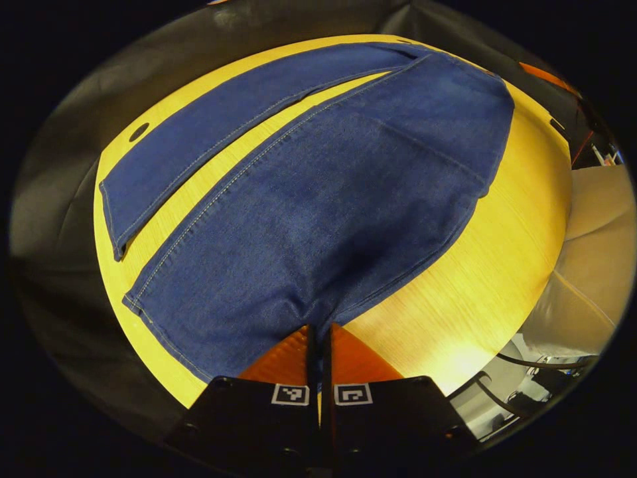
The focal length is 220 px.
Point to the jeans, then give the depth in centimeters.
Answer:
[322,198], 15.1 centimeters

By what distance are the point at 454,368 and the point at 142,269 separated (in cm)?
29.5

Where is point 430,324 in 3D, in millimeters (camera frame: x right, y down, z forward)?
(80, 69, 125)

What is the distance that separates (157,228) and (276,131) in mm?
158

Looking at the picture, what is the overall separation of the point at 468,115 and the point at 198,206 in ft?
1.044

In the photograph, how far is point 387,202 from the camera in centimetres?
14.6

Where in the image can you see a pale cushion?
(602, 252)

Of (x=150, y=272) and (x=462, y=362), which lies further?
(x=150, y=272)

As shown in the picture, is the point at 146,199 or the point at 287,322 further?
the point at 146,199

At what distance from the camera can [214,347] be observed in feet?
0.417

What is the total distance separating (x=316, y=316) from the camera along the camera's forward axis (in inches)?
5.09

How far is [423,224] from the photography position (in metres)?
0.139

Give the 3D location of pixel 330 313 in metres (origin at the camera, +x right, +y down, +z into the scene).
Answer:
(0.008, 0.054, 0.128)

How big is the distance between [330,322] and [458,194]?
0.149 meters

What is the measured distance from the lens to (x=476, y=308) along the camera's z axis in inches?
4.84

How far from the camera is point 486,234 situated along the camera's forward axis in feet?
0.446

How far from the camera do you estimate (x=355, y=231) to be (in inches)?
5.58

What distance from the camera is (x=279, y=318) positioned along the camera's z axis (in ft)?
0.428
